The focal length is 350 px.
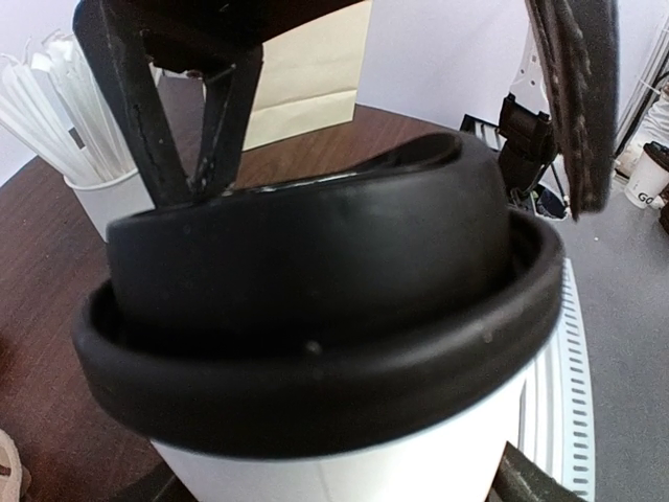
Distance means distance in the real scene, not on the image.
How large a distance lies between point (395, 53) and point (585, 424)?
0.622 meters

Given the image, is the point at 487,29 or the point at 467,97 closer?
the point at 487,29

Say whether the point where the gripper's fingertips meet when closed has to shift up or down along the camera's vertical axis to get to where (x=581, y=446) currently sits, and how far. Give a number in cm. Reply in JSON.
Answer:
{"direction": "down", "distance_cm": 11.0}

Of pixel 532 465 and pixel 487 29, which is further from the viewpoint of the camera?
pixel 487 29

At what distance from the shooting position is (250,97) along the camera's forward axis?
10.8 centimetres

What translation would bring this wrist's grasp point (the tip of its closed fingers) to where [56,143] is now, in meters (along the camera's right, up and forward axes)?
(-0.208, 0.138, 0.093)

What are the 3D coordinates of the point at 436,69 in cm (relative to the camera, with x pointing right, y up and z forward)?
(16.9, 35.1, 56.4)

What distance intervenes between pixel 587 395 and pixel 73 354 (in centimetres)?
47.7

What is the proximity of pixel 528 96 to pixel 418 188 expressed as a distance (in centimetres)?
40.7

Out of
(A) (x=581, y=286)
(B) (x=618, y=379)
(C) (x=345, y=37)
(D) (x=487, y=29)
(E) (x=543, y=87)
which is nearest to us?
(B) (x=618, y=379)

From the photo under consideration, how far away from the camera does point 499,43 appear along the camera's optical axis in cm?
49.8

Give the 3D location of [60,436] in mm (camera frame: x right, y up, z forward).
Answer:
(-225, -138, 192)

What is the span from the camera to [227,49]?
98 mm

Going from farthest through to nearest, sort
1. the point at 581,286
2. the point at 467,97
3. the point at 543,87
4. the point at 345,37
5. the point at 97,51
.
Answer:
the point at 467,97 → the point at 345,37 → the point at 581,286 → the point at 543,87 → the point at 97,51

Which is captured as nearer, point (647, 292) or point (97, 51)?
point (97, 51)

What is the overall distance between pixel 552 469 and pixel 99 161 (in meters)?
0.429

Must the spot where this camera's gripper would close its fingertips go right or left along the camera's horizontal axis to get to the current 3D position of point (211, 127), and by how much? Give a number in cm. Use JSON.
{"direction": "left", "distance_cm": 4.2}

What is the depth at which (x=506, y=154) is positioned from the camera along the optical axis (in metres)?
0.429

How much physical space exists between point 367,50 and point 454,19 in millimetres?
168

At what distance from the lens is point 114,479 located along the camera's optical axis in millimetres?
184

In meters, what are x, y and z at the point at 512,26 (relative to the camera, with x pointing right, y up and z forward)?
(0.293, 0.408, 0.470)

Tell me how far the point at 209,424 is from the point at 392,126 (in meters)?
0.585

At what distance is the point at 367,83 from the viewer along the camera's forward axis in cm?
61.0

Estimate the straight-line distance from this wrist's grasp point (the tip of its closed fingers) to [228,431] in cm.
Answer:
7.3

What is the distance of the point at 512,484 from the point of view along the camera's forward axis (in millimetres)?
61

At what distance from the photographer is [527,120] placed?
0.359 m

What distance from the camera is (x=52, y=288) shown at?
0.276m
